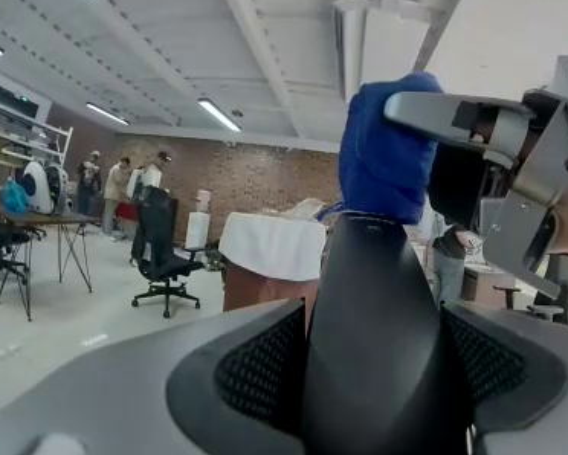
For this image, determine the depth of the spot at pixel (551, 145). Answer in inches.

2.4 inches

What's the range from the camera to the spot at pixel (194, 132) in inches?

194.5 inches

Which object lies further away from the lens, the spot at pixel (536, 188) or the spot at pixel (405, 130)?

The spot at pixel (405, 130)

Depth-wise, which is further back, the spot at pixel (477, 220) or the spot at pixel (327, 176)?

The spot at pixel (327, 176)

